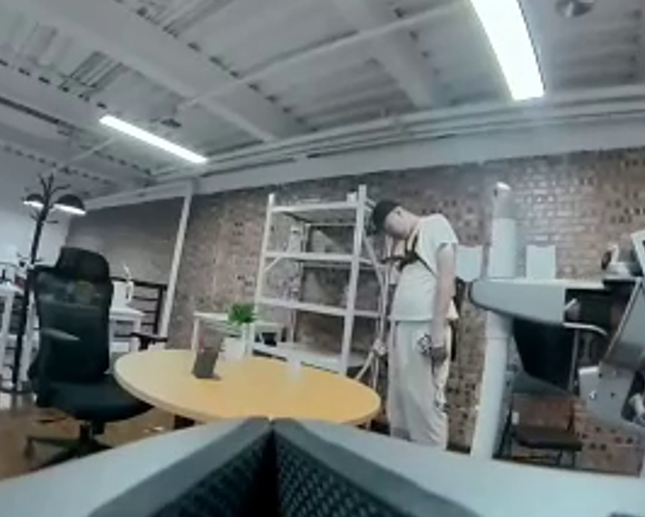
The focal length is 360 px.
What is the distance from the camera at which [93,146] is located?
659.1 centimetres

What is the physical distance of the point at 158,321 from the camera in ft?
24.739

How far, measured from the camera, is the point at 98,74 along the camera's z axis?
4538mm

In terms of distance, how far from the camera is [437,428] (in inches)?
112.80

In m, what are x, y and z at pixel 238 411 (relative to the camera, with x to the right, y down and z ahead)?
(-0.324, 0.617, 1.388)

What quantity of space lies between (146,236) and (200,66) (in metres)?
5.475

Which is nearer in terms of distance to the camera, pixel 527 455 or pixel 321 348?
pixel 527 455

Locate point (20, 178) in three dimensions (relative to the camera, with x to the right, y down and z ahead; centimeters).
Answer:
(-739.1, -190.1, 710.0)

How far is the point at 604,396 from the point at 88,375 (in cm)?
311.2

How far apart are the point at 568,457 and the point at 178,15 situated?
6.526m

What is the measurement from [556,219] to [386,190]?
7.427ft

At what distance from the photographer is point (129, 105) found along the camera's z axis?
5.554 m

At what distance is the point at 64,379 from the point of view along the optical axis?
223.7 cm

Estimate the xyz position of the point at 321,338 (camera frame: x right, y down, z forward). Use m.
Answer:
(-0.008, 1.188, 5.383)

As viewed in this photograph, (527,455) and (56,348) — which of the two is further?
(527,455)

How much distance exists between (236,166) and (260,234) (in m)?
1.404

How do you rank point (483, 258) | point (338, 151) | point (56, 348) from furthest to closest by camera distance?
point (338, 151) → point (483, 258) → point (56, 348)

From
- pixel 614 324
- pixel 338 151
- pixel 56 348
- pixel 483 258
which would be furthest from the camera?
pixel 338 151

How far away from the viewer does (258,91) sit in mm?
4982

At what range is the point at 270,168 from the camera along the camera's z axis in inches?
256.70

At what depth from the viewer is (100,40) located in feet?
10.054

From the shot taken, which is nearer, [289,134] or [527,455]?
[527,455]

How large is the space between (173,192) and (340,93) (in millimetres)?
5016
